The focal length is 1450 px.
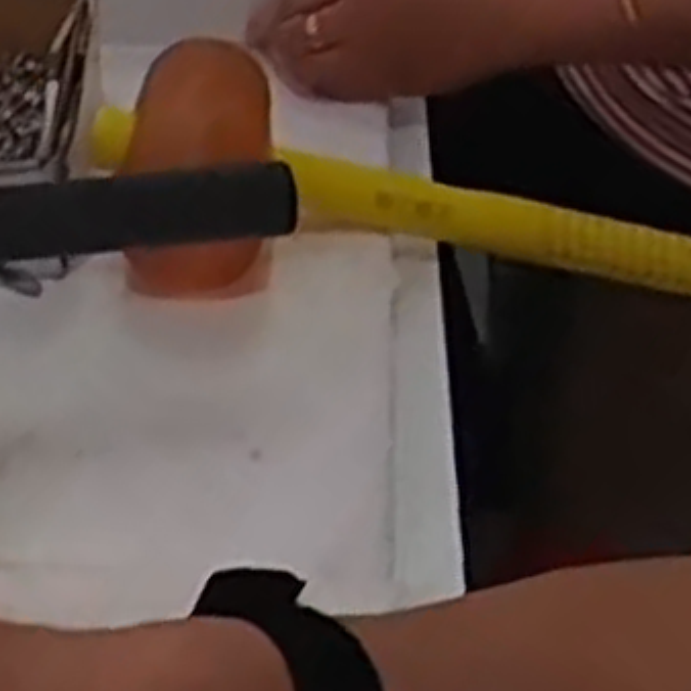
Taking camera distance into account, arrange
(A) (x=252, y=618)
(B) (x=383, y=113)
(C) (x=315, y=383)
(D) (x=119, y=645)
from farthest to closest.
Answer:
(B) (x=383, y=113), (C) (x=315, y=383), (A) (x=252, y=618), (D) (x=119, y=645)

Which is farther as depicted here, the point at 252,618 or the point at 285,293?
the point at 285,293

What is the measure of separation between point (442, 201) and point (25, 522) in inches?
9.99

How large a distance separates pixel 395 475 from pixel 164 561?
0.104 m

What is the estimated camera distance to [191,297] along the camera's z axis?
636 millimetres

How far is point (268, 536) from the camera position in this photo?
552 millimetres

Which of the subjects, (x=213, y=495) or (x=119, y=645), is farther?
(x=213, y=495)

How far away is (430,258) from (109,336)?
0.546 ft

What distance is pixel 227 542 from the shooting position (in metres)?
0.547

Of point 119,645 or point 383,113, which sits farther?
point 383,113

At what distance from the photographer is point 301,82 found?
2.539 ft

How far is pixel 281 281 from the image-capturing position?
0.643 meters

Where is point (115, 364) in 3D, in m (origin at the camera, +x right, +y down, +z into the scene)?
(-0.096, 0.008, 0.604)

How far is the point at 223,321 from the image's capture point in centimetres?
62.2

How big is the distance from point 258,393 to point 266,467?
0.124 ft

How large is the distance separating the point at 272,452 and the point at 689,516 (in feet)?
2.316

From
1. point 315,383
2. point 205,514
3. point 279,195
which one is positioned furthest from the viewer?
point 315,383

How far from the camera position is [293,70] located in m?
0.769

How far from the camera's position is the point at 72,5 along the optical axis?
73.4cm

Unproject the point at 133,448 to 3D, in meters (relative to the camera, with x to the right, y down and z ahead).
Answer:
(-0.083, 0.040, 0.571)

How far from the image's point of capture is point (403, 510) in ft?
1.896

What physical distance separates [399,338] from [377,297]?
0.022m

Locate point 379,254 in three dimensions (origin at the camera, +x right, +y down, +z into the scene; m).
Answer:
(0.015, -0.042, 0.674)
